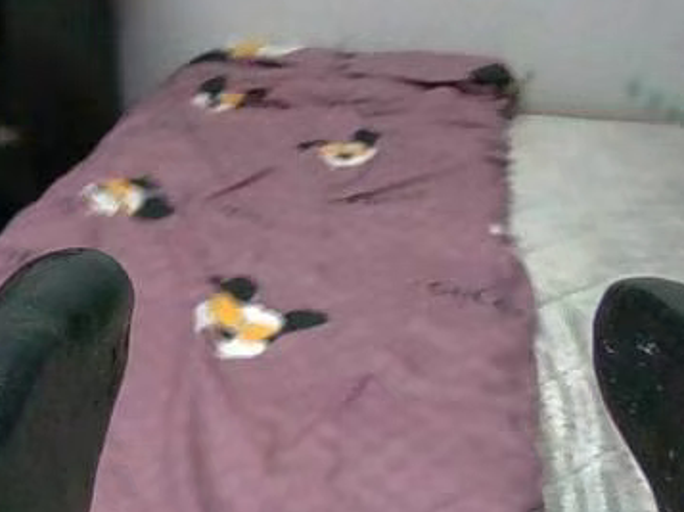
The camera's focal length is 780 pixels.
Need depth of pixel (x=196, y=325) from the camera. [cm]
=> 72.5 cm
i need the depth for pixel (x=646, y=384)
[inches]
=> 3.6 in
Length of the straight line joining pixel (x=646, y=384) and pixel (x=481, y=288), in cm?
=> 71.1 cm
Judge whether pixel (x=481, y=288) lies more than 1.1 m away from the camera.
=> no
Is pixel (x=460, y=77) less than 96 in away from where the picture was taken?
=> yes
